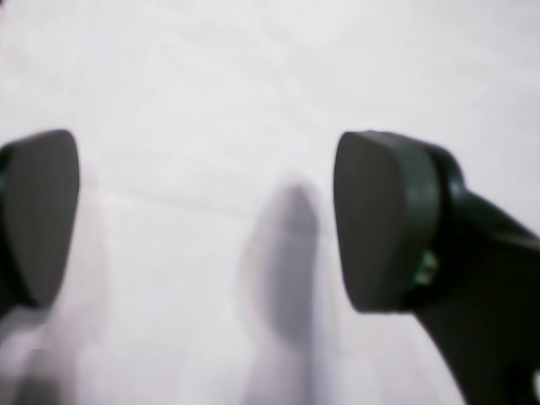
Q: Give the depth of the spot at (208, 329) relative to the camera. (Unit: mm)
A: 139 mm
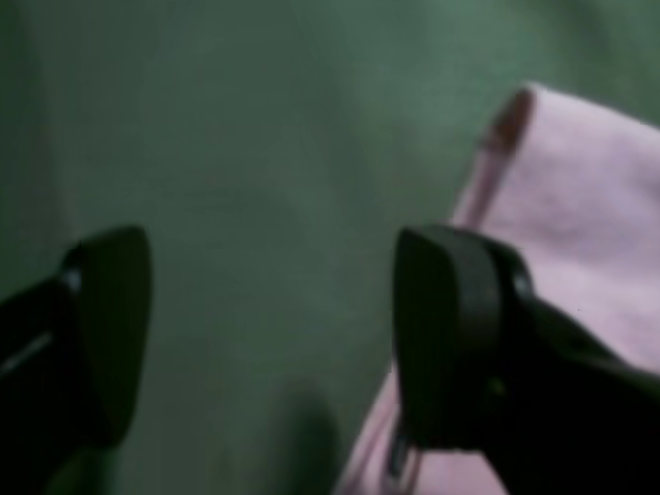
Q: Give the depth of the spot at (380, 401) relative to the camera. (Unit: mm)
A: 158 mm
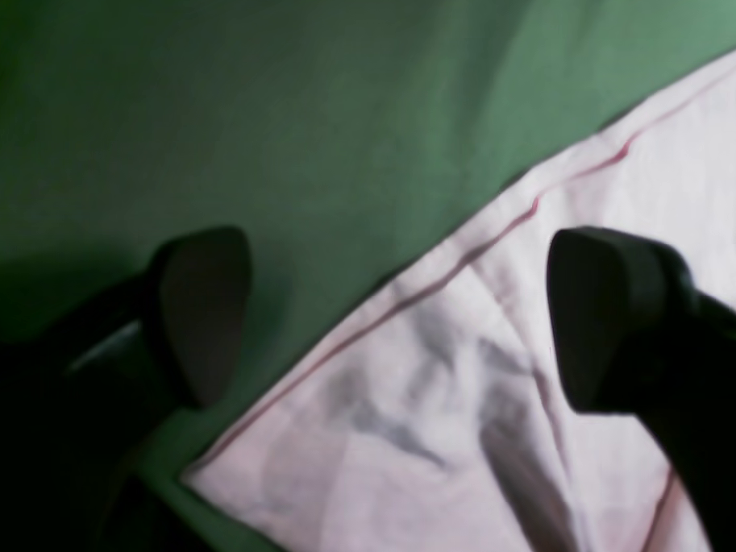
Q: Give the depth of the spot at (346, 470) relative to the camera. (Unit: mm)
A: 188 mm
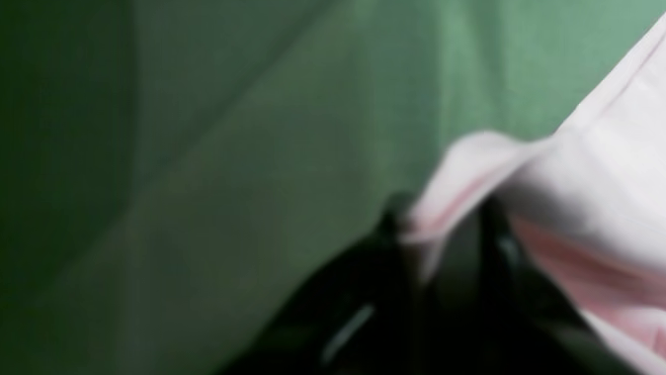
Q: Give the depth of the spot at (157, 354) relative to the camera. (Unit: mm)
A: 231 mm
